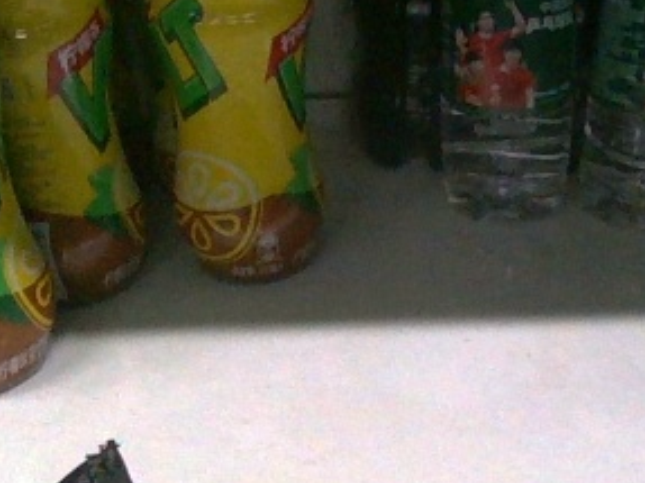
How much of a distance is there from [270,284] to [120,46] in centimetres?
12.0

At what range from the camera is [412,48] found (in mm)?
472

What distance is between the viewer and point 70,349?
14.84 inches

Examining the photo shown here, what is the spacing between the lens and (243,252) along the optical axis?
400mm

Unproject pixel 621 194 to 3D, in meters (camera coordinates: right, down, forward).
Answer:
(0.149, -0.024, 0.442)

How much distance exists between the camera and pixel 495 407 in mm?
329

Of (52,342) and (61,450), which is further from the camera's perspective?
(52,342)

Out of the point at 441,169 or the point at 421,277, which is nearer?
the point at 421,277

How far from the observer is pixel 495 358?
0.357 metres

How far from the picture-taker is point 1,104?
1.126 feet

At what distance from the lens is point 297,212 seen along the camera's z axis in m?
0.401

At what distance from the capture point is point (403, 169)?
1.705 ft

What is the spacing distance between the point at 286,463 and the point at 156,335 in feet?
0.324

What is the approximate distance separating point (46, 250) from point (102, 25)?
0.308 ft

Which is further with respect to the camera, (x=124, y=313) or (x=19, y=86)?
(x=124, y=313)

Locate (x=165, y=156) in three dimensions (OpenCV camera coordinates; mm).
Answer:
(-67, -37, 408)

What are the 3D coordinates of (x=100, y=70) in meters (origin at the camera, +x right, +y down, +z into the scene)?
(-0.082, -0.064, 0.355)

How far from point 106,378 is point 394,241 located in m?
0.157

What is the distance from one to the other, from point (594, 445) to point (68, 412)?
7.49 inches

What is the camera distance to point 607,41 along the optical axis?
0.418 meters

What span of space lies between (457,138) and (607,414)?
0.175 meters

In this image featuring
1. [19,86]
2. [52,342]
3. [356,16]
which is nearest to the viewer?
[19,86]

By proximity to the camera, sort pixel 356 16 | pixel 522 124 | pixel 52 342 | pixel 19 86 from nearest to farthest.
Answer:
pixel 19 86 → pixel 52 342 → pixel 522 124 → pixel 356 16
